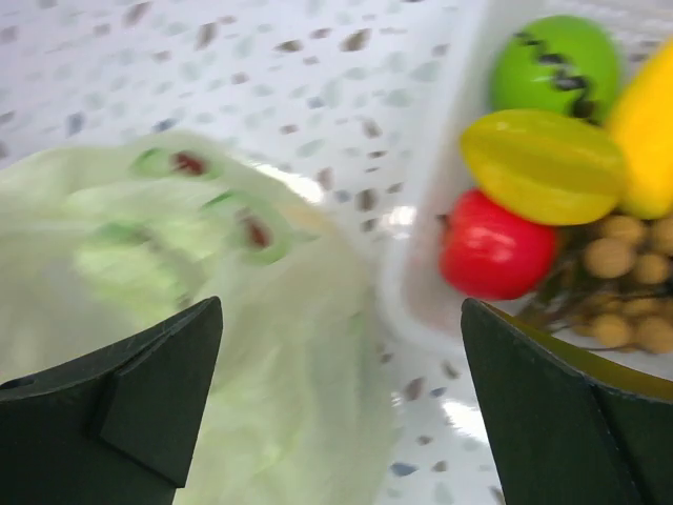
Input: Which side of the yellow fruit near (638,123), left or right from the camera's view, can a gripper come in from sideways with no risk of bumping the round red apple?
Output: right
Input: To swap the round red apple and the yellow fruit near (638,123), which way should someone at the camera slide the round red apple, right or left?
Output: right
